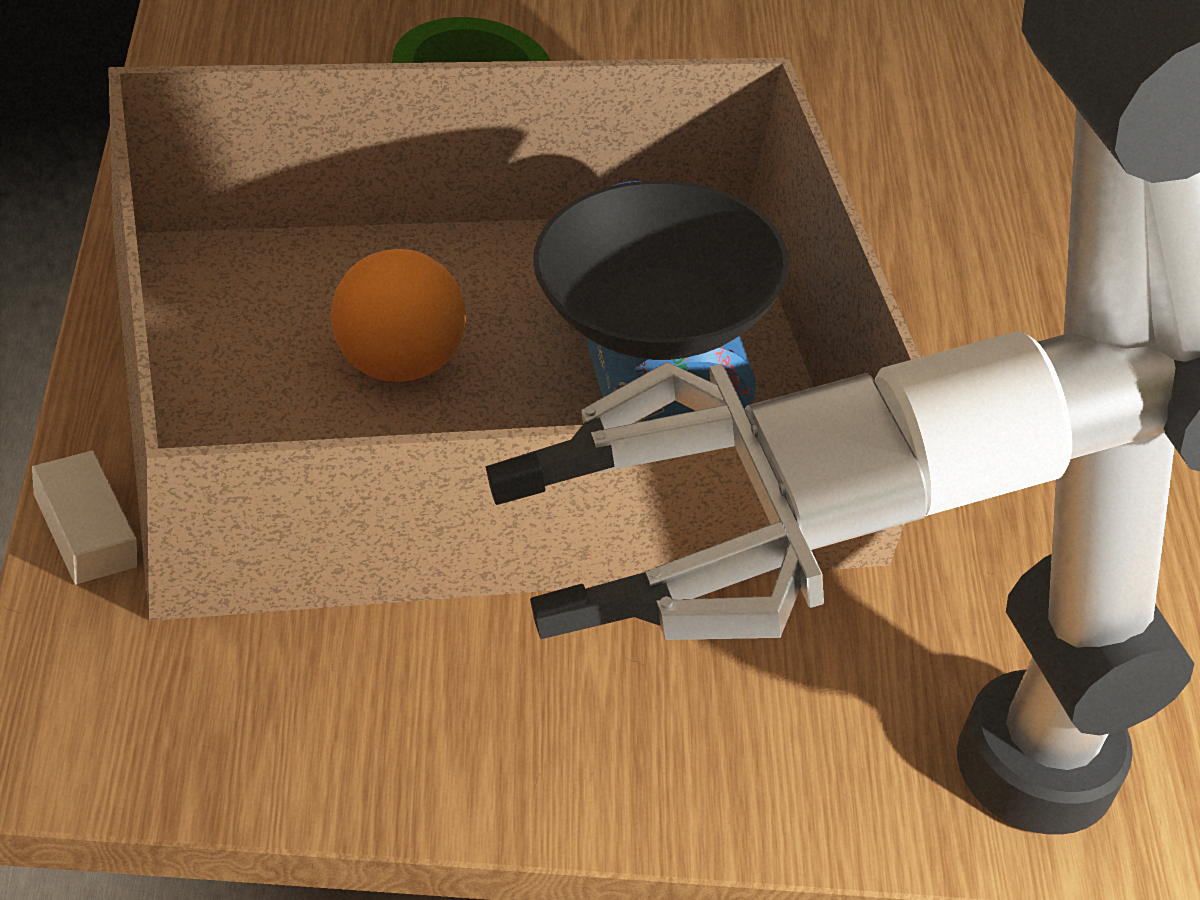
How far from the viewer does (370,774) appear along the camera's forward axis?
1.055 metres

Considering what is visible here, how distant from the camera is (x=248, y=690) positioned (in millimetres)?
1080

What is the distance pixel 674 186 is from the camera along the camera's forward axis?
1201 millimetres

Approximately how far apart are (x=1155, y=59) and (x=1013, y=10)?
92.0 cm

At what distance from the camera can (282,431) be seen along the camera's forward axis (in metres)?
1.201

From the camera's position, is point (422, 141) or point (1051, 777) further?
point (422, 141)

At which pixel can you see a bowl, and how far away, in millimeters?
(660, 267), 1206 millimeters

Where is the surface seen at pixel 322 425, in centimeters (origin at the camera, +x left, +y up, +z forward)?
(15.4, 1.4, 120.8)

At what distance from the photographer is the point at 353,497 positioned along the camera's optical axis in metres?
1.066

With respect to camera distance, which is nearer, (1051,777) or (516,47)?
(1051,777)

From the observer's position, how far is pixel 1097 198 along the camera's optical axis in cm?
78.4

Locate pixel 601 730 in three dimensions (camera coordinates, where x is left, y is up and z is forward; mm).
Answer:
(-1, -141, 1093)

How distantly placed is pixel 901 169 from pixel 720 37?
17.2 centimetres

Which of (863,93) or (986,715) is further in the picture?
(863,93)

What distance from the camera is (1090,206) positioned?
0.790 meters

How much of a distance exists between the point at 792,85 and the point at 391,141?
240mm

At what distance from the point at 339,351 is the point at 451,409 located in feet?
0.251

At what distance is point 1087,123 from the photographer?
2.502 feet
